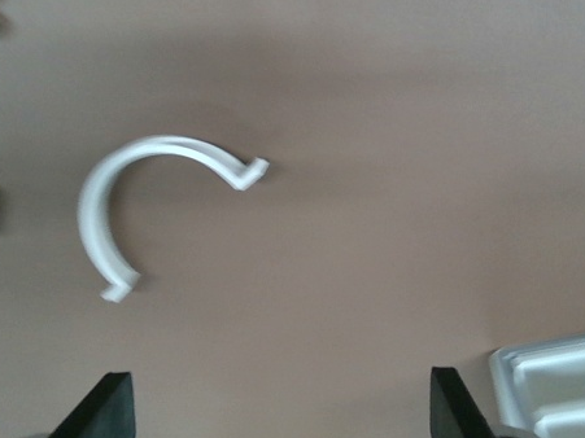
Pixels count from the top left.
**Question:** Which sits in front relative to the camera, point <282, 101> or point <440, 380>?
**Answer:** point <440, 380>

**Question:** Please compute the straight-line distance between point <411, 121> and point <479, 267>.
**Answer:** 15.5 cm

**Question:** In this picture, how far from the camera is point <253, 235>?
**Answer:** 47.0 cm

**Question:** So how far away from us is point <411, 121> in this picture?
**Answer:** 41.0 cm

**Question:** What's nearer the camera in this picture, point <436, 224> or point <439, 47>?
**Answer:** point <439, 47>

**Question:** Tell me how far into the scene point <479, 267> sits, measured from the camera.
**Answer:** 46.1 cm

